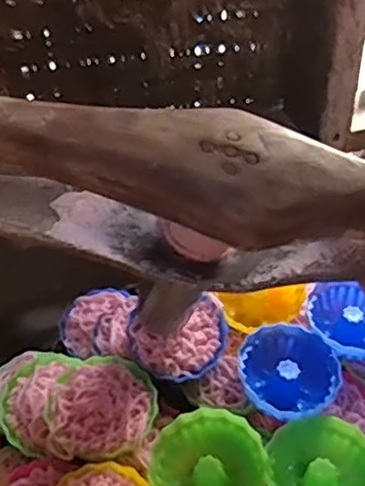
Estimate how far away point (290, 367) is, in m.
0.371
